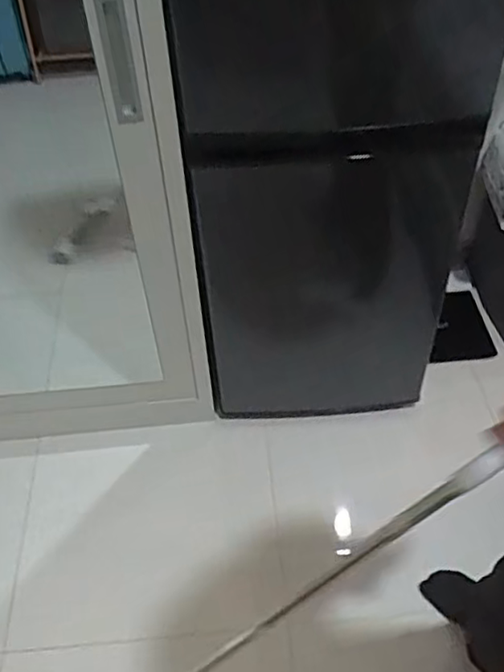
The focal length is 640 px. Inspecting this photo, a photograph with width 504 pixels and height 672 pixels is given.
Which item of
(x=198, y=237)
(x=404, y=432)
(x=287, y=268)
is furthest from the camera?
(x=404, y=432)

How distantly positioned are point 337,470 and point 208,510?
338 mm

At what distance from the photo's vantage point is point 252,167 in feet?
3.561

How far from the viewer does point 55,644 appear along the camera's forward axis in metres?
1.398

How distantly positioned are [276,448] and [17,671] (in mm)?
743

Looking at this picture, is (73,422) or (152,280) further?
(73,422)

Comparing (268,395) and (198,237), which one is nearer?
(198,237)

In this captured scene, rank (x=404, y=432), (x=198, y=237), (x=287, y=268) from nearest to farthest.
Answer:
(x=198, y=237) → (x=287, y=268) → (x=404, y=432)

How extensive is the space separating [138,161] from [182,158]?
11.3 centimetres

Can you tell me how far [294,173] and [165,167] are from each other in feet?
0.796

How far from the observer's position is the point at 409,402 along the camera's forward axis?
66.99 inches

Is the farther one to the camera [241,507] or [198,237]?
[241,507]

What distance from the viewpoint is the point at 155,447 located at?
167.3cm

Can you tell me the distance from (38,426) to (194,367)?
45.7 cm

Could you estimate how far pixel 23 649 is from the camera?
4.482 feet

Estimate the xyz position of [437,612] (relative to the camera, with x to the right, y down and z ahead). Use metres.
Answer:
(0.387, 0.577, 1.364)

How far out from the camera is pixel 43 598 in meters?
1.450

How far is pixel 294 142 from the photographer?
1.047 m

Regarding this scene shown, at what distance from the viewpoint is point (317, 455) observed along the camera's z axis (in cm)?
164.8

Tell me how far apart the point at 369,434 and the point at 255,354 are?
14.40 inches

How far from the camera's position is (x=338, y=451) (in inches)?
65.01

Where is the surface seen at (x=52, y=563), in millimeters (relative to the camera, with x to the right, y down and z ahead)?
(-457, 522, 1490)

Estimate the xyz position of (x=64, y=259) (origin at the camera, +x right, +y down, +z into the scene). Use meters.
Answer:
(-0.628, -0.258, 2.138)
